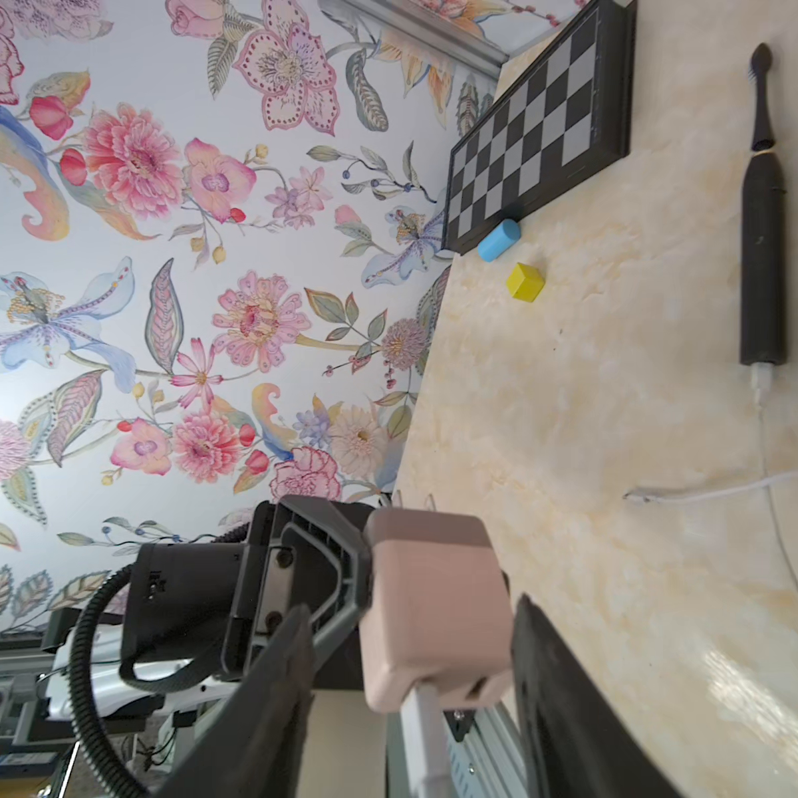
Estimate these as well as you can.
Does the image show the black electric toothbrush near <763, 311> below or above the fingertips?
above

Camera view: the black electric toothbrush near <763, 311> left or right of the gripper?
right

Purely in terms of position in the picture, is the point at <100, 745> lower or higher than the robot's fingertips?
lower

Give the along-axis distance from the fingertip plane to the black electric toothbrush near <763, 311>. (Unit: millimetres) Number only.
213

